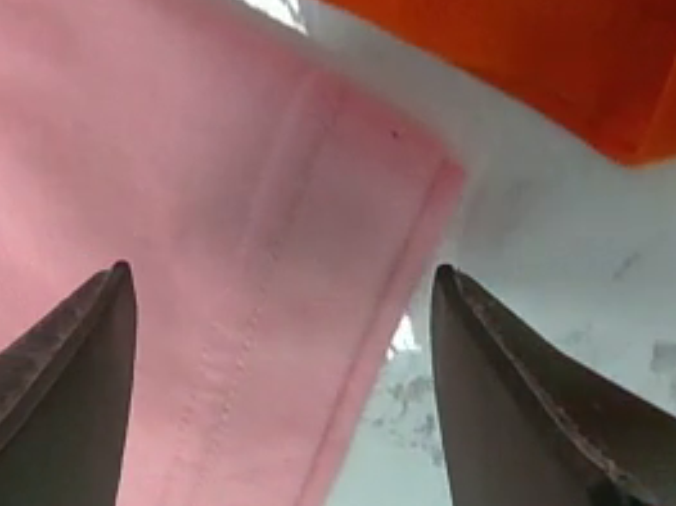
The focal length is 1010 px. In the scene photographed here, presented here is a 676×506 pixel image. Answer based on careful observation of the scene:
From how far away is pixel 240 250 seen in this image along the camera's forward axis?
16.8 cm

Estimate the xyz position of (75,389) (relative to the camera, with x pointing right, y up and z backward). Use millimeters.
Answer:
(-28, -15, -109)

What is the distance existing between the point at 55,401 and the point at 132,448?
0.10 metres

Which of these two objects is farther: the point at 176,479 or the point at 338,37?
the point at 176,479

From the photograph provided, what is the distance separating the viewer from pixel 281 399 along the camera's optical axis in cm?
18.0

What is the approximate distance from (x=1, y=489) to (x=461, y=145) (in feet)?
0.29

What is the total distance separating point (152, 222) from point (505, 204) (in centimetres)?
6.0

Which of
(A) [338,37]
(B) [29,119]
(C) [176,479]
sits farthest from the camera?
(C) [176,479]

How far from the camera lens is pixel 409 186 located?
154 millimetres

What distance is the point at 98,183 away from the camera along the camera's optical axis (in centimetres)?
17.0

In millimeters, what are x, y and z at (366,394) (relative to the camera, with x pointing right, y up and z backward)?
(5, -24, -175)

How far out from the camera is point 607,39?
4.89 inches

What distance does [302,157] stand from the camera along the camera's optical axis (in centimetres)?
15.7

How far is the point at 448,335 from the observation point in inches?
5.28

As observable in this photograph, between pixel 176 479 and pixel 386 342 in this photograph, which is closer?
pixel 386 342

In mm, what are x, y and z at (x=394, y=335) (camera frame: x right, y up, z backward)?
(9, -13, -168)

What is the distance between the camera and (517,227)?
152mm

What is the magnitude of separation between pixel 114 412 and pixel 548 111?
0.07 metres

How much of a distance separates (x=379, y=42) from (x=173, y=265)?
55mm

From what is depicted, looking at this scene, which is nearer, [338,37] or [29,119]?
[338,37]

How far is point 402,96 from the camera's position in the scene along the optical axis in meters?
0.15

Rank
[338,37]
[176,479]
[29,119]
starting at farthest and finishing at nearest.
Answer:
1. [176,479]
2. [29,119]
3. [338,37]

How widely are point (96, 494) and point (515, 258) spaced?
0.07 m
